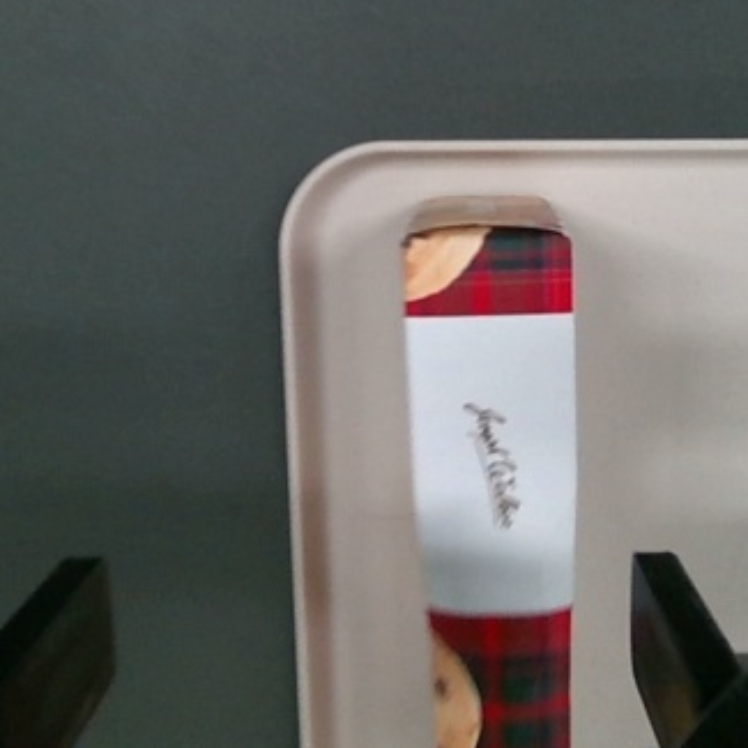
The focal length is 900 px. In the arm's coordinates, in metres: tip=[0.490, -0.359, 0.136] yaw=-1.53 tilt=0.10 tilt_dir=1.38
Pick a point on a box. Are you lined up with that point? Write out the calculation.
Box: pixel (489, 489)
Spot straight below the gripper: (429, 377)
Error right in the picture ≈ 0.021 m
Error up in the picture ≈ -0.003 m
Picture right, in the arm's axes = (cos(yaw), sin(yaw)) = (cos(-1.53), sin(-1.53)) = (0.041, -0.999)
Picture up, in the arm's axes = (-sin(yaw), cos(yaw)) = (0.999, 0.041)
Move = error right × picture right + error up × picture up = 0.021 × (0.041, -0.999) + (-0.003) × (0.999, 0.041) = (-0.002, -0.021) m
Goal = tip + move = (0.490, -0.359) + (-0.002, -0.021) = (0.488, -0.380) m
Length of the move = √((-0.002)² + (-0.021)²) = 0.021 m
Lined up (within 0.02 m)? 0.021 ≥ 0.02, so no
